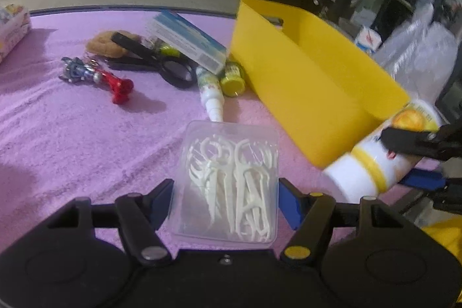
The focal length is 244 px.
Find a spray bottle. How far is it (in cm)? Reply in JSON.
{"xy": [210, 92], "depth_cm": 30.7}
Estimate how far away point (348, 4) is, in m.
1.48
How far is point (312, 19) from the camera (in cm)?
45.5
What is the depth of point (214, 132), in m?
0.15
